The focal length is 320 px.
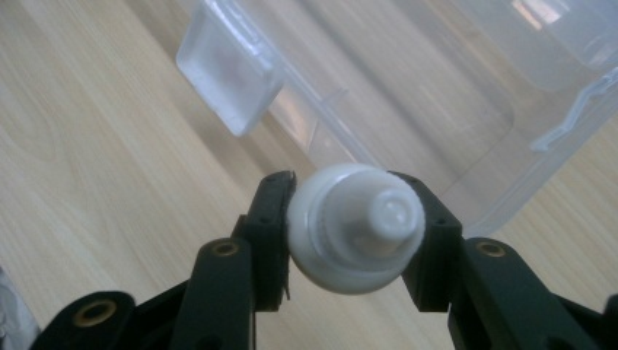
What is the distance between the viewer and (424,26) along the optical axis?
0.289 metres

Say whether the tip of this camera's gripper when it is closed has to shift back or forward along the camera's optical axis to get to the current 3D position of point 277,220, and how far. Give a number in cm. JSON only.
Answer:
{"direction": "back", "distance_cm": 3.6}

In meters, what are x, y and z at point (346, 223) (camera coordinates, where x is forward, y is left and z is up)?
(0.069, -0.008, -0.011)

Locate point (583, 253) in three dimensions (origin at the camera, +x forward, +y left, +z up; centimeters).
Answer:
(25.8, -22.6, -6.4)

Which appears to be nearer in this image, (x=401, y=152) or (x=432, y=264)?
(x=432, y=264)

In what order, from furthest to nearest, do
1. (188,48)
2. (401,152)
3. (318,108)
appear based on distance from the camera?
(401,152)
(188,48)
(318,108)

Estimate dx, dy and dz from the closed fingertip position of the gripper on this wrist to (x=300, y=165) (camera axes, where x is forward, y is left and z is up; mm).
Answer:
(138, 15, 14)

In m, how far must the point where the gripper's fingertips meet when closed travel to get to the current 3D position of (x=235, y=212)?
0.142

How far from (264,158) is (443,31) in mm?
203

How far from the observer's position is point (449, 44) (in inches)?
11.35

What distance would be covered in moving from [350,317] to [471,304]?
0.181m

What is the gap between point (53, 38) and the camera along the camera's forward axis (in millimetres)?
253

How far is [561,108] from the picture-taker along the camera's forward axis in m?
0.286

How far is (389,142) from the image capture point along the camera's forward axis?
0.262 m

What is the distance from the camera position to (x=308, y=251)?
7.5 centimetres

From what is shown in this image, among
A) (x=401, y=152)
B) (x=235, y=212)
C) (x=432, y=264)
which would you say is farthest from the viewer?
(x=401, y=152)

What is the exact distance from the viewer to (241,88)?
188 millimetres

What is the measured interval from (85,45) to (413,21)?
0.281 meters

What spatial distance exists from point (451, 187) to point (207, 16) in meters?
0.215

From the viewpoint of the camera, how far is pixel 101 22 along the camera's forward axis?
26.0cm

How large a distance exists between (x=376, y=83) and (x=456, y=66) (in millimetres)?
79

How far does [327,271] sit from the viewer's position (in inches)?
2.91

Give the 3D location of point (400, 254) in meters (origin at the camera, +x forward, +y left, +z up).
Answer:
(0.070, -0.020, -0.018)

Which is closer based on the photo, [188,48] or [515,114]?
[188,48]

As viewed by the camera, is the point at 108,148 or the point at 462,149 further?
the point at 462,149

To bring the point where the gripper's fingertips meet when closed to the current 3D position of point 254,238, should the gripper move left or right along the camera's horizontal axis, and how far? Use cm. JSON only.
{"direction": "left", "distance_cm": 2.2}
